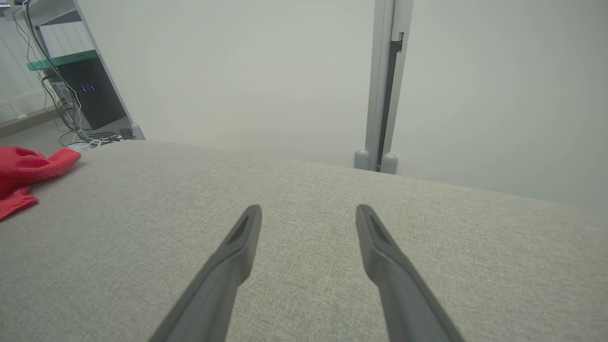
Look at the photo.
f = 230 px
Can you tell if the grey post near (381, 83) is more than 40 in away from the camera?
no

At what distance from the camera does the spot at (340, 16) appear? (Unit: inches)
19.3 in

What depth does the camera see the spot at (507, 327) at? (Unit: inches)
5.5 in

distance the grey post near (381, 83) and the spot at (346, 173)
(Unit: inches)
12.9 in

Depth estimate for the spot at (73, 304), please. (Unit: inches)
6.8 in

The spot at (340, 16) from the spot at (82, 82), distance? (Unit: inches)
85.6 in

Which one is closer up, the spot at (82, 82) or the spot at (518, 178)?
the spot at (518, 178)

